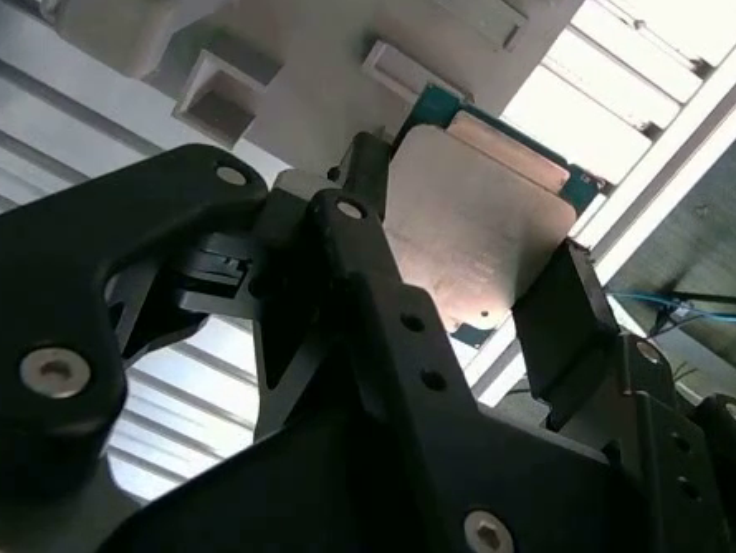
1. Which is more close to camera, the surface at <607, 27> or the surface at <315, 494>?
The surface at <315, 494>
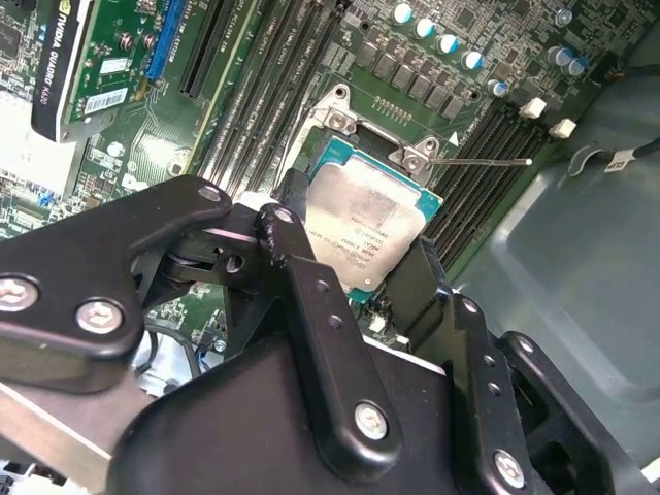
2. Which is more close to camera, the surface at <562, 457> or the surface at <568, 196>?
The surface at <562, 457>
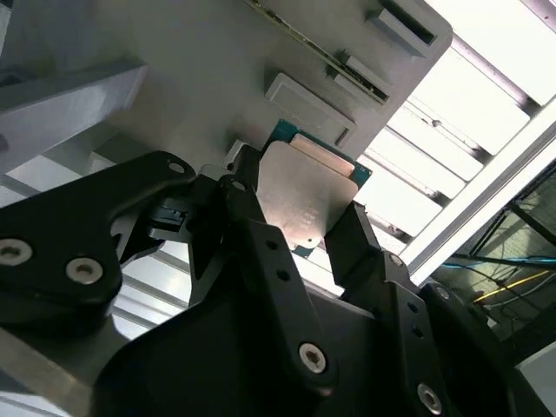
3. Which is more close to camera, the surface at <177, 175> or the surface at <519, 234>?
The surface at <177, 175>
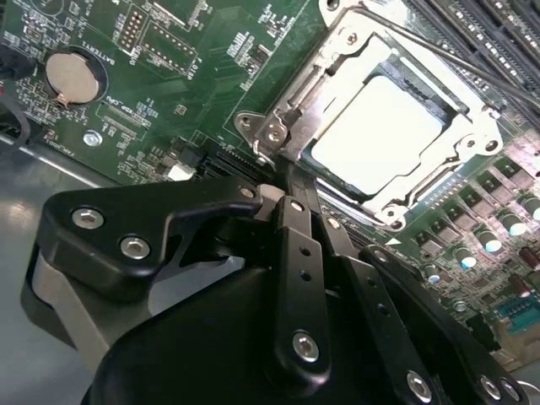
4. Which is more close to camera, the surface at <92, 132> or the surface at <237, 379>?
The surface at <237, 379>
